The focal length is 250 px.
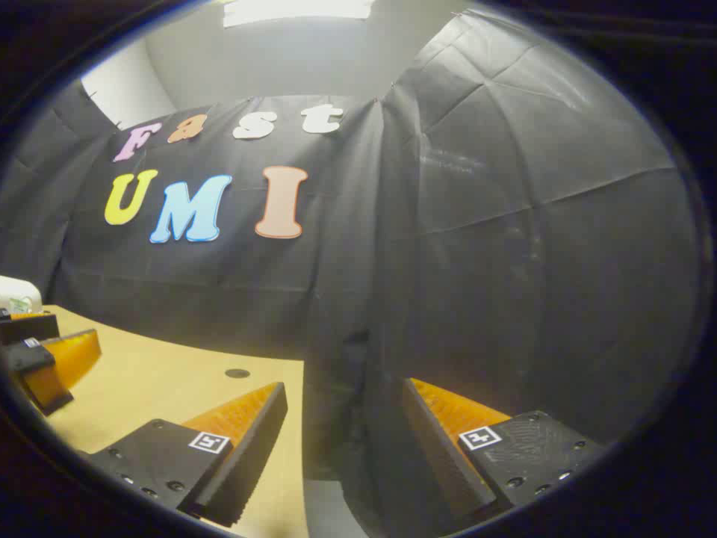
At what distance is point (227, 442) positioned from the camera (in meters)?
0.06

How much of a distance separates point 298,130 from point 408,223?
1.990ft

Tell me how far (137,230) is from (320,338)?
31.41 inches

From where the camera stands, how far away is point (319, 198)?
80.4cm

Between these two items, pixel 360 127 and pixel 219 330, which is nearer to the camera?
pixel 219 330

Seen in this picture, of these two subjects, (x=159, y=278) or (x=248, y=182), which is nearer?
(x=159, y=278)

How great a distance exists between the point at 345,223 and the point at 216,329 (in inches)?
22.54

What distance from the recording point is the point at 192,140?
0.70 meters

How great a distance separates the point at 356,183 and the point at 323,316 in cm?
52.0

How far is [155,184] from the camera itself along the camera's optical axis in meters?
0.64

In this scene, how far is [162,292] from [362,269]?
2.224 ft

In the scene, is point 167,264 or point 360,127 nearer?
point 167,264

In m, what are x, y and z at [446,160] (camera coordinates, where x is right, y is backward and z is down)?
(0.283, -0.684, -0.397)

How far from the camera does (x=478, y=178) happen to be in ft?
2.00

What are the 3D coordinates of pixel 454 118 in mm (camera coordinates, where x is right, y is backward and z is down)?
(348, -670, -611)

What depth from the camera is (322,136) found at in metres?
0.84

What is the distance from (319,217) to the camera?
2.613 feet

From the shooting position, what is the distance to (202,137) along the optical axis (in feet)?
2.35

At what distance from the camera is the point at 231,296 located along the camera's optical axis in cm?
69.2

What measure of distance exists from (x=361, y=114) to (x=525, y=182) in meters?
0.73

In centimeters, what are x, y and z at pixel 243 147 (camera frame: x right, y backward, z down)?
(-42.0, -76.2, -54.1)
